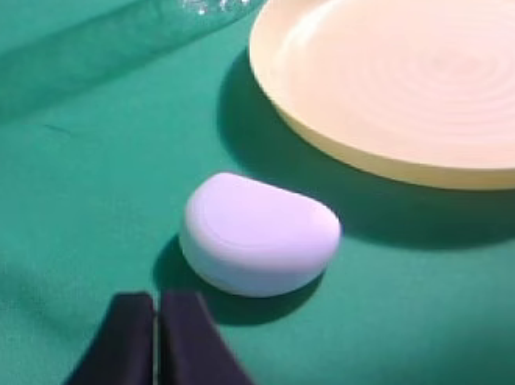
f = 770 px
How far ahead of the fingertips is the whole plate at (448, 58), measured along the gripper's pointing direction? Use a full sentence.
In the pointing direction, the distance still to close between the jaws and the whole plate at (448, 58) is 249 mm.
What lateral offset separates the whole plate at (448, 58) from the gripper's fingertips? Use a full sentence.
Compared with the fingertips, the whole plate at (448, 58) sits off to the side by 137 mm right.
